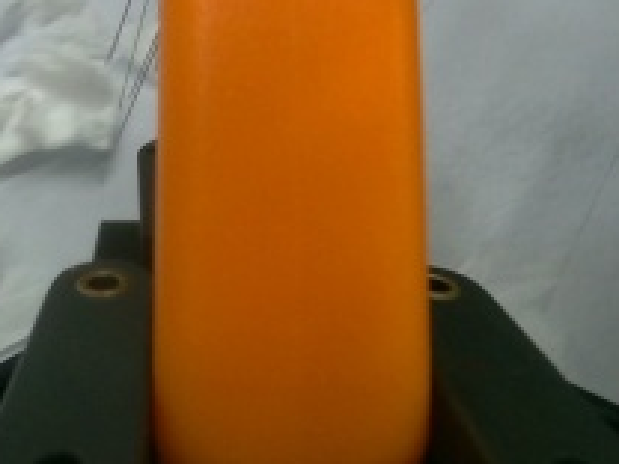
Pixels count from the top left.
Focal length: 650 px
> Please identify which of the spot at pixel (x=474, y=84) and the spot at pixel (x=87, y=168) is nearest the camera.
The spot at pixel (x=87, y=168) is closer to the camera.
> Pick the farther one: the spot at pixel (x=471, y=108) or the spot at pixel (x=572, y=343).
Looks like the spot at pixel (x=471, y=108).
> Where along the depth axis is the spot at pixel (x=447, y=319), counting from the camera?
Roughly 3.3 inches from the viewpoint.
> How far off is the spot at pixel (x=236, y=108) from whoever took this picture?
The camera is 2.6 inches from the spot at pixel (x=236, y=108).
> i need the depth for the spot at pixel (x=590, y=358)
7.9 inches from the camera.
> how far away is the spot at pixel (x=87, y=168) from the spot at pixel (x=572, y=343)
approx 6.1 inches
